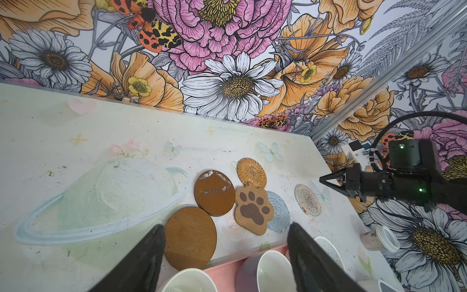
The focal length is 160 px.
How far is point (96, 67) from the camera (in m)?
0.39
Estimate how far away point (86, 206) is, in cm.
28.9
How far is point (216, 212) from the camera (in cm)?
38.3
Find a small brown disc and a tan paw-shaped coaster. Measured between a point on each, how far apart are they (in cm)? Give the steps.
Small brown disc: pixel (214, 191), depth ≈ 41.4 cm
Tan paw-shaped coaster: pixel (253, 214), depth ≈ 42.8 cm
Gap in the image plane ≈ 11.8 cm
Depth gap = 42.8 − 41.4 = 1.4 cm
Distance = √(gap in the image plane² + depth gap²) = √(11.8² + 1.4²) = 11.9 cm
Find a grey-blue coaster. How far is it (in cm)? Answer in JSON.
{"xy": [279, 223], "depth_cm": 45.6}
